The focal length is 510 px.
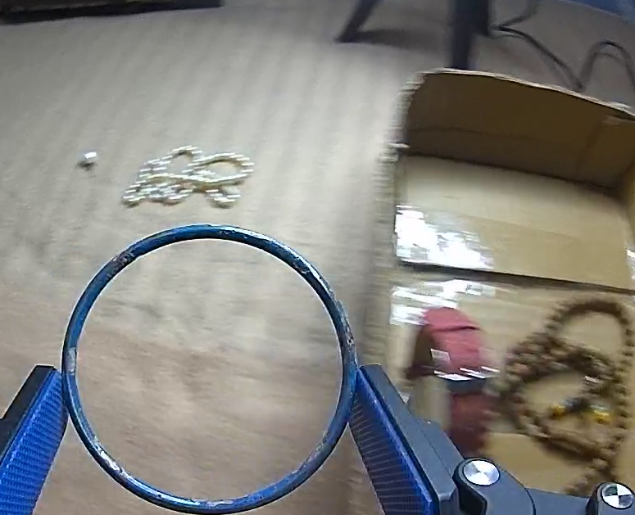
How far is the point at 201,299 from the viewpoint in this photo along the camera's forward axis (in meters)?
0.254

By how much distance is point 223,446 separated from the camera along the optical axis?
216 millimetres

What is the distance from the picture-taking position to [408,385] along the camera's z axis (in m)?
0.228

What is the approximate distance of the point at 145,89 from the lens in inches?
13.22

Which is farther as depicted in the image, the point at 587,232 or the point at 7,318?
the point at 587,232

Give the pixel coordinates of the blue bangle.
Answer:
(210, 234)

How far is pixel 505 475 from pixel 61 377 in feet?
0.325

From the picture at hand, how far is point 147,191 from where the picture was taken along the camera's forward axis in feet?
0.939

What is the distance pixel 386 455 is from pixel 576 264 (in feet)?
0.719

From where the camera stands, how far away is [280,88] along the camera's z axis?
0.337m

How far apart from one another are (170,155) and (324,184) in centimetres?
9.8

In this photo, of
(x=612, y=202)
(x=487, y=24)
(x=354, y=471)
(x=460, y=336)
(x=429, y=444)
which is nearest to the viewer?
(x=429, y=444)

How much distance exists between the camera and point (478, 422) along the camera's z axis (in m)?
0.173

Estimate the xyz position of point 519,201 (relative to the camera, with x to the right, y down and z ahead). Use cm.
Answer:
(12.3, -3.2, 28.4)

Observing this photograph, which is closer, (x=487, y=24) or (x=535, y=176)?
(x=535, y=176)

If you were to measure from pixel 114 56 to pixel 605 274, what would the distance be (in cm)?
38.3

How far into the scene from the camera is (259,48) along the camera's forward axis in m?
0.361

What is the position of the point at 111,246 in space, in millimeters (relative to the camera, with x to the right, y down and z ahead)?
(-116, -6, 267)
